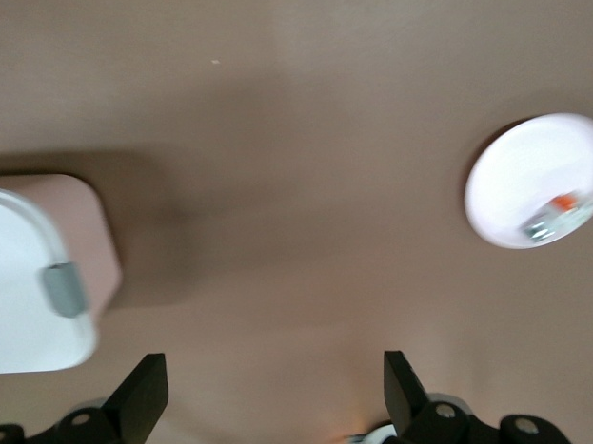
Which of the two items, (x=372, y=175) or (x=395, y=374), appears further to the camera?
(x=372, y=175)

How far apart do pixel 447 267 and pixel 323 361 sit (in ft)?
0.88

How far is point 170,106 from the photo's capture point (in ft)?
1.54

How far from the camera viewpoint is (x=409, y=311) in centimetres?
59.4

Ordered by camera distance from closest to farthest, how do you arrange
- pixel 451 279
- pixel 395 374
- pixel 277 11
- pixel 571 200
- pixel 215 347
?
1. pixel 395 374
2. pixel 277 11
3. pixel 571 200
4. pixel 451 279
5. pixel 215 347

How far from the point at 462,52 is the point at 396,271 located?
31.0cm

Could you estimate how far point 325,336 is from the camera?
0.62 metres

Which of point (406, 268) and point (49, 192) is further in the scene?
point (406, 268)

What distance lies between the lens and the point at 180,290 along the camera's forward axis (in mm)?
587

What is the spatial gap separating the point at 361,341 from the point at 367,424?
21.2 centimetres

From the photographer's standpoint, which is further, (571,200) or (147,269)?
(147,269)

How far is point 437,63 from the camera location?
0.44 metres

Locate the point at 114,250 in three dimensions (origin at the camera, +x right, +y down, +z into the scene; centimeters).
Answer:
(-27.3, 4.3, 55.3)

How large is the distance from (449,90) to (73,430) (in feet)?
1.61

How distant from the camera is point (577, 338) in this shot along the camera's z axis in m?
0.61

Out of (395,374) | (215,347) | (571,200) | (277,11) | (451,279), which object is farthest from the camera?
(215,347)

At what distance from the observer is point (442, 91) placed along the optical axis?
0.46 m

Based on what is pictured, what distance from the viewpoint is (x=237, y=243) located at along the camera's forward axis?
0.55 meters

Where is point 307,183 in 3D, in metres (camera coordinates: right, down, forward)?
(0.016, -0.054, 0.509)

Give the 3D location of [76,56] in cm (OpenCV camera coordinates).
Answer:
(-26.8, -20.2, 44.9)

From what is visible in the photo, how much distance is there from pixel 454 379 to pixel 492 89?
1.626 feet

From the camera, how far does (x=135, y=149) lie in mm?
495

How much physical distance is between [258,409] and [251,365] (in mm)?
114
